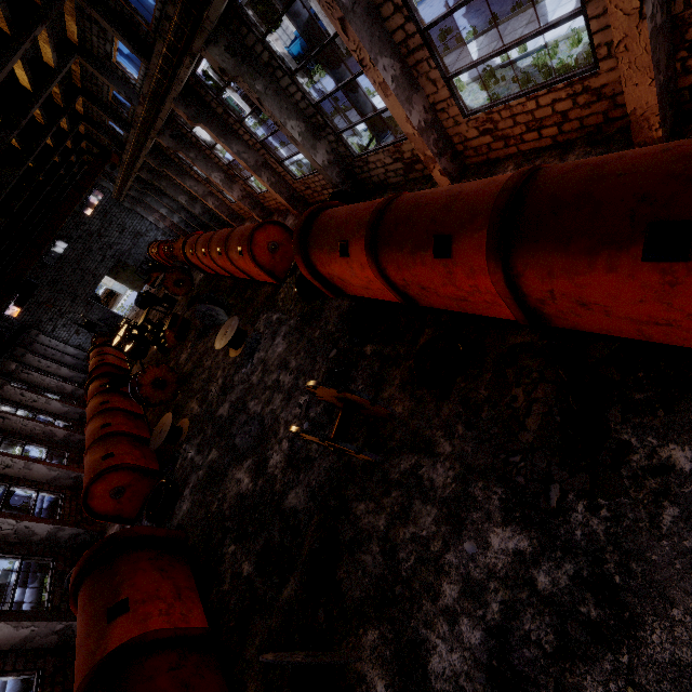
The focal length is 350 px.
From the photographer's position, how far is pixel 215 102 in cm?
1327

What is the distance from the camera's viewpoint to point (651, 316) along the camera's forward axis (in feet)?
14.3

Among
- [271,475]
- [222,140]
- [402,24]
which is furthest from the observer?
[222,140]

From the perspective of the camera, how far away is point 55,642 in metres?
10.3

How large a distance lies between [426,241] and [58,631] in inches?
592

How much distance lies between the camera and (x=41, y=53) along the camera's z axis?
13.4 m

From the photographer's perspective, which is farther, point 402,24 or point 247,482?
point 247,482

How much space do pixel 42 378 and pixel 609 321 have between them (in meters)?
34.7

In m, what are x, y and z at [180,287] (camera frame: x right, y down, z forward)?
(-11.71, -4.16, 24.41)

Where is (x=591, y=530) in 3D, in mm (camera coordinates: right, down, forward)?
(3135, 2350, 4410)

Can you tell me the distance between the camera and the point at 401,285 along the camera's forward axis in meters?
7.76

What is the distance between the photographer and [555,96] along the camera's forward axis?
7.00m

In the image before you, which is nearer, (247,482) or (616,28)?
(616,28)

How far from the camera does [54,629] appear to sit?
10.3 metres

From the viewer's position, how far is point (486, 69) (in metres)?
12.3

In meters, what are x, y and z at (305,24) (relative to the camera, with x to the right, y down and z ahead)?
(-1.13, -8.94, 9.62)

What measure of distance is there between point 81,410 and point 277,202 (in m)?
20.3

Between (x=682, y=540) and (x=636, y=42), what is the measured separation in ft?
22.0

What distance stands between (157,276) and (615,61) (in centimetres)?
3770

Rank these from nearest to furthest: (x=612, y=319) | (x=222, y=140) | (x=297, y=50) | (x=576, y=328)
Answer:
(x=612, y=319)
(x=576, y=328)
(x=222, y=140)
(x=297, y=50)

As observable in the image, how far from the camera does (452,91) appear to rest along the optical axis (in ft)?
26.4

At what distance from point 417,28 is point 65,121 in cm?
2236

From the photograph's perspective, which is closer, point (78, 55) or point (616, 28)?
point (616, 28)
